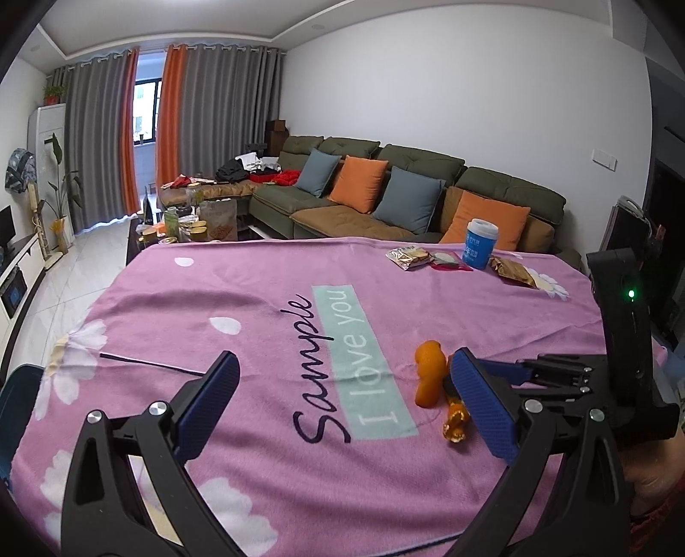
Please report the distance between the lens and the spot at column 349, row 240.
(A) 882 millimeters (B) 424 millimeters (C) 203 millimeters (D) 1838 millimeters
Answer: (B)
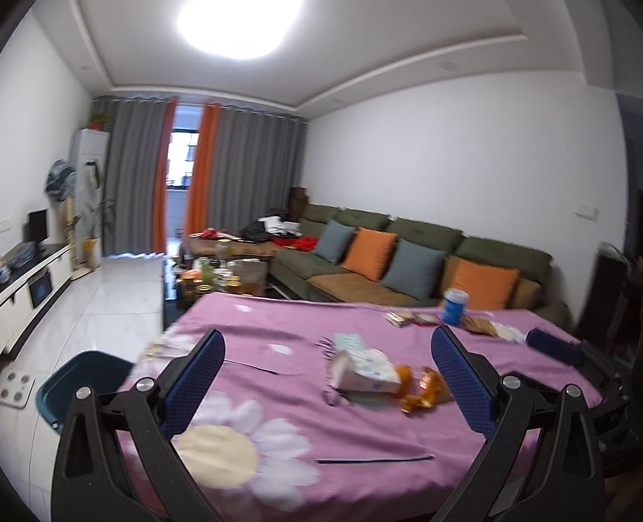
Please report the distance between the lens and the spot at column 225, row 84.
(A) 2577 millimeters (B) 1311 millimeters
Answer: (A)
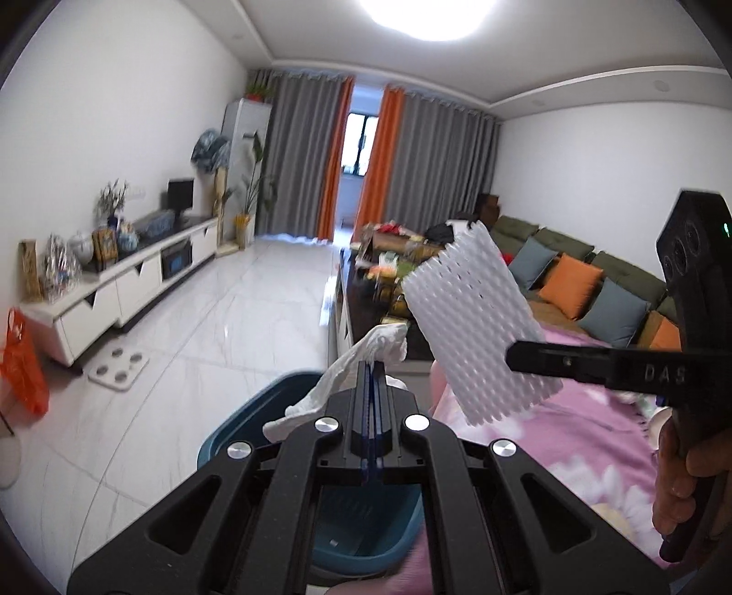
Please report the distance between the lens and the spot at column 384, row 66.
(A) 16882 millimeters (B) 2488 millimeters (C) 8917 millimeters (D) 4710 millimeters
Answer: (B)
